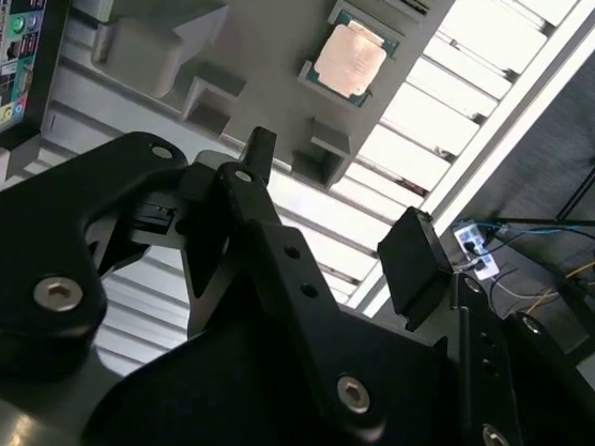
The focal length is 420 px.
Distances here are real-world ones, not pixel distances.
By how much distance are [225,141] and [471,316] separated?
30.2 cm

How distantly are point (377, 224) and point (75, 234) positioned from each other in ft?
1.15

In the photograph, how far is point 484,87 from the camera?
33.0 centimetres

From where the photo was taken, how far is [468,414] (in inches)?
2.74

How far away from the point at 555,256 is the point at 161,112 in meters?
1.44

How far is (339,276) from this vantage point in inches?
17.39

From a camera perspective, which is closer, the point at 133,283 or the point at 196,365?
the point at 196,365

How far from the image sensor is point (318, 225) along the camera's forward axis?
1.342 feet

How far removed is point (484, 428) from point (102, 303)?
6.3 cm

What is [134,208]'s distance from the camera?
0.321 ft

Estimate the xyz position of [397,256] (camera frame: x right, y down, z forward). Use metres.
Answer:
(0.034, 0.011, 0.143)

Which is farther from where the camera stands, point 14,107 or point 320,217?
point 320,217

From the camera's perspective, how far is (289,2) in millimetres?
298

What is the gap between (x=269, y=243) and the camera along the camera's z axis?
0.280ft

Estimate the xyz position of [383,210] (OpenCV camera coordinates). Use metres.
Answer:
(0.081, -0.012, 0.395)

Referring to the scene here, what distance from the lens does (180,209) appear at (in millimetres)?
104

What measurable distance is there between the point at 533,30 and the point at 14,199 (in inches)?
13.92

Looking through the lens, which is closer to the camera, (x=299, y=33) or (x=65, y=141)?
(x=299, y=33)

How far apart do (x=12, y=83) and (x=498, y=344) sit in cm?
35.4

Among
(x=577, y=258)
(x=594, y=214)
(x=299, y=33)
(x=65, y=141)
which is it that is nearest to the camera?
(x=299, y=33)

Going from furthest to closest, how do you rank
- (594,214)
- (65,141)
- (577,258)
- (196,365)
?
(577,258) > (594,214) > (65,141) > (196,365)

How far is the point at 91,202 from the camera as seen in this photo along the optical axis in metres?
0.08

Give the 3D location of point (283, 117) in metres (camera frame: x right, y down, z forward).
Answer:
(-0.012, -0.087, 0.344)
